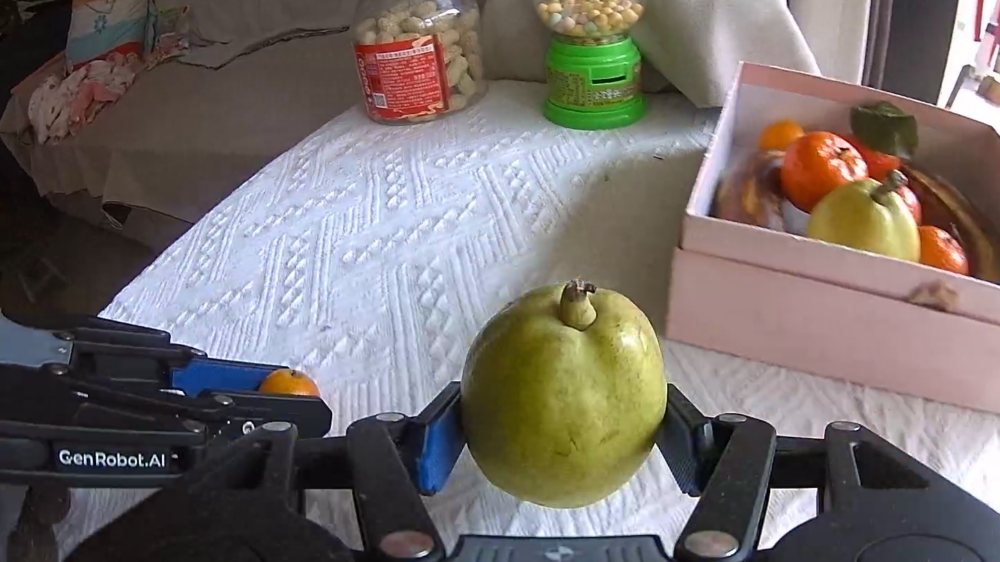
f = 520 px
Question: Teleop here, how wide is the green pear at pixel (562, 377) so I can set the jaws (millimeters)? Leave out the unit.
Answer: 46

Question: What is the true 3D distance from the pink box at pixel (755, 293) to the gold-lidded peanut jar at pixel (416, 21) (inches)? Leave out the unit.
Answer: 13.5

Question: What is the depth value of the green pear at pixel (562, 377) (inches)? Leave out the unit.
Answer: 4.0

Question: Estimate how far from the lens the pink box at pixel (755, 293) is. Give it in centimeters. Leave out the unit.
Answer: 19.2

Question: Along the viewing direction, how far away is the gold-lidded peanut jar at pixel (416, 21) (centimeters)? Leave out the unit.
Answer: 37.8

